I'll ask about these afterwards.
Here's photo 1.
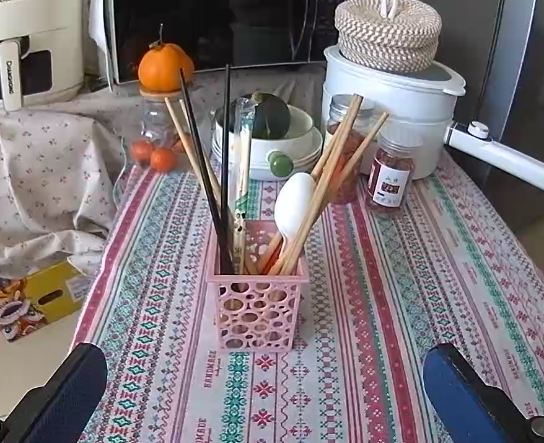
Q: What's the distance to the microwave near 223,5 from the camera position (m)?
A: ~0.577 m.
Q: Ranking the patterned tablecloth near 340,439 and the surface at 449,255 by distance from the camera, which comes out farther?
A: The surface at 449,255.
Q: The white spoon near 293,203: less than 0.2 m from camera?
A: No.
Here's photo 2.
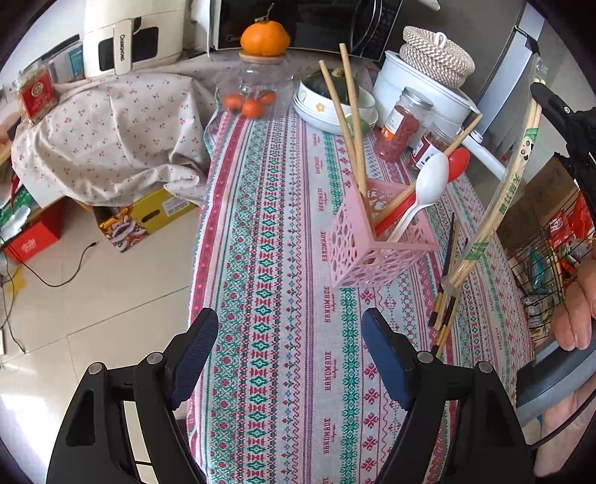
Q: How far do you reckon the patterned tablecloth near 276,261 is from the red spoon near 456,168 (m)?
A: ~0.214 m.
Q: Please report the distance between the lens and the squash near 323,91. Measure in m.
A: ~0.326 m.
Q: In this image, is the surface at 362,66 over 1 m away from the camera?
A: No.
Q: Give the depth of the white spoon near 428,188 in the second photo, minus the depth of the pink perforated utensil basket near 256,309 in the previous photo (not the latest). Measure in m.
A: -0.132 m.
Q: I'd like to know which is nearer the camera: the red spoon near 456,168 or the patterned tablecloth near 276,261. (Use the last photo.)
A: The red spoon.
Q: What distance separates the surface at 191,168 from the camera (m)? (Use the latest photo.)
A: ~0.498 m.
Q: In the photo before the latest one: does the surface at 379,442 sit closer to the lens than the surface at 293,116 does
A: Yes.
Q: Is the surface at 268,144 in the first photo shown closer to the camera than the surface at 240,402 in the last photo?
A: No.
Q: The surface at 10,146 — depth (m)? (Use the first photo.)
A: ~0.516 m.
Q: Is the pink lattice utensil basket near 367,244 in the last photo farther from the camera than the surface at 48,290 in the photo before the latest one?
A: No.
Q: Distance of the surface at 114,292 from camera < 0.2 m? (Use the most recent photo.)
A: No.
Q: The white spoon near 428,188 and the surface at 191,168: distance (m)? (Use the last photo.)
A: ~0.514 m.
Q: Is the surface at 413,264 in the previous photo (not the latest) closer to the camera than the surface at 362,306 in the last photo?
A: No.
